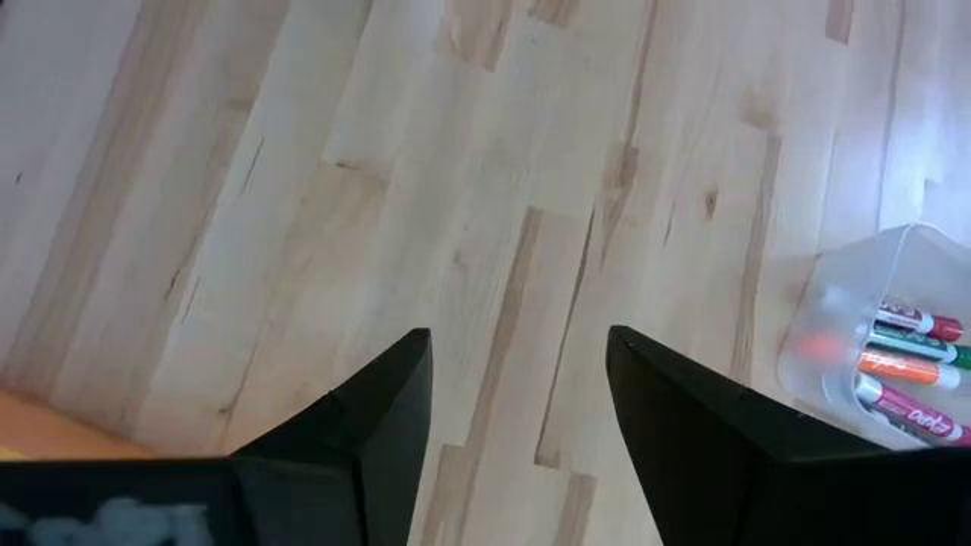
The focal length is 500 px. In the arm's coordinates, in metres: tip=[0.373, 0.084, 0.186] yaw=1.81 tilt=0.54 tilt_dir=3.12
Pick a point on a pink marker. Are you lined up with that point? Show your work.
Pink marker: at (921, 419)
Where the gripper would land: (451, 351)
Gap right in the picture ≈ 0.330 m
Gap up in the picture ≈ -0.047 m
Picture right, in the arm's axes = (cos(yaw), sin(yaw)) = (cos(1.81), sin(1.81)) = (-0.237, 0.972)
Picture up, in the arm's axes = (-sin(yaw), cos(yaw)) = (-0.972, -0.237)
Move = gap right · picture right + gap up · picture up = 0.330 · (-0.237, 0.972) + (-0.047) · (-0.972, -0.237) = (-0.033, 0.332) m
New position = tip + move = (0.373, 0.084) + (-0.033, 0.332) = (0.340, 0.416) m
Length of the move = √((-0.033)² + 0.332²) = 0.334 m
Lined up (within 0.02 m)? 0.334 ≥ 0.02, so no
